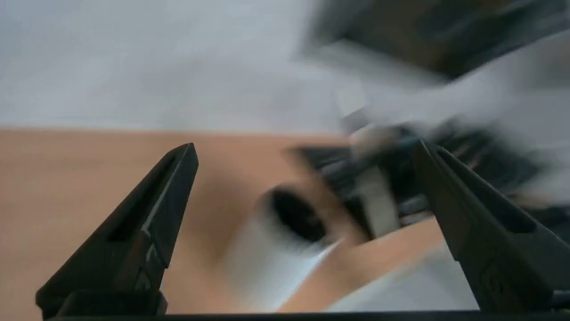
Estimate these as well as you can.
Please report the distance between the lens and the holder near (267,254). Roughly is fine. 0.46 meters.
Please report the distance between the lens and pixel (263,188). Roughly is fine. 0.88 meters.
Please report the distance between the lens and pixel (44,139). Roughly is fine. 0.62 meters.
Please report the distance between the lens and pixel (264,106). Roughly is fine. 1.03 meters.
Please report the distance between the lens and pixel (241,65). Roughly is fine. 0.85 meters.
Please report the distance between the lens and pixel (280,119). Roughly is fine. 1.12 meters.
